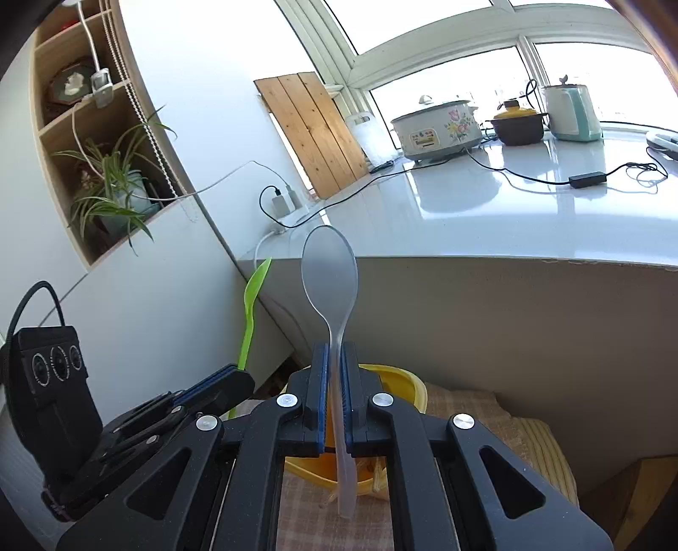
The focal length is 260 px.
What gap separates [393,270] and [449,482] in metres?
0.257

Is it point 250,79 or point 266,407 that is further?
point 250,79

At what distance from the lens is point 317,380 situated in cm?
9.2

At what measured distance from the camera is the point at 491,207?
0.925ft

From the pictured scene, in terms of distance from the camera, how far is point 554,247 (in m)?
0.169

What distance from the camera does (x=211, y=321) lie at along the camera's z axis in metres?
0.580

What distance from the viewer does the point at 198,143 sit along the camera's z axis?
504 mm

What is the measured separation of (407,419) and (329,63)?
115.5 centimetres

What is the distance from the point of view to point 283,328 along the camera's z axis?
686 millimetres

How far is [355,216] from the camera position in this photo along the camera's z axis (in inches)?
18.85

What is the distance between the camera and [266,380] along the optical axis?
0.719m

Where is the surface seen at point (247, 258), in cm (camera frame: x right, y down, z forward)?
(-19.5, -5.3, 56.9)

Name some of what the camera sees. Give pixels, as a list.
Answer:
- kettle (572, 112)

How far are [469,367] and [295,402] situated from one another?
1.009 feet

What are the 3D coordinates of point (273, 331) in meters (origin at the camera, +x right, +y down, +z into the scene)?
(-0.166, 0.137, 0.705)

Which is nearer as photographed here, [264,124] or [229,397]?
[229,397]

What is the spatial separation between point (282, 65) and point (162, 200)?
0.680 metres

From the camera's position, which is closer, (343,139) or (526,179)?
(526,179)
